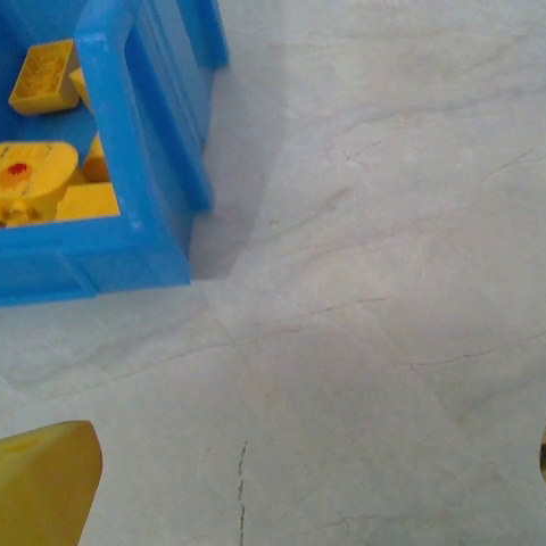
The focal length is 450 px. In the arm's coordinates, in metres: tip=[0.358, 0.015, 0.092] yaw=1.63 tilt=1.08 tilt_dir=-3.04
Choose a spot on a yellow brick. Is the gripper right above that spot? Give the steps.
Yellow brick: pixel (44, 77)
Spot straight below the gripper: (338, 503)
Gap right in the picture: about -0.182 m
Gap up in the picture: about 0.248 m
Picture right, in the arm's axes = (cos(yaw), sin(yaw)) = (cos(1.63), sin(1.63)) = (-0.059, 0.998)
Picture up, in the arm's axes = (-sin(yaw), cos(yaw)) = (-0.998, -0.059)
Move = gap right * picture right + gap up * picture up = -0.182 * (-0.059, 0.998) + 0.248 * (-0.998, -0.059) = (-0.237, -0.196) m
Target = tip + move = (0.358, 0.015) + (-0.237, -0.196) = (0.121, -0.181) m
Distance to move = sqrt((-0.237)^2 + (-0.196)^2) = 0.308 m
Lined up (within 0.02 m)? 0.308 >= 0.02, so no
